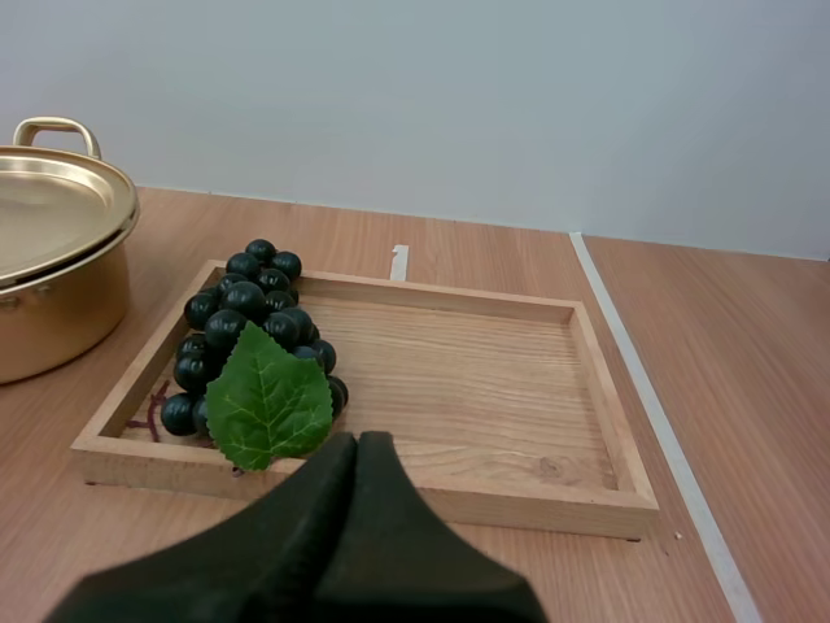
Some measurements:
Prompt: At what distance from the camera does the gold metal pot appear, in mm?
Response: approximately 276 mm

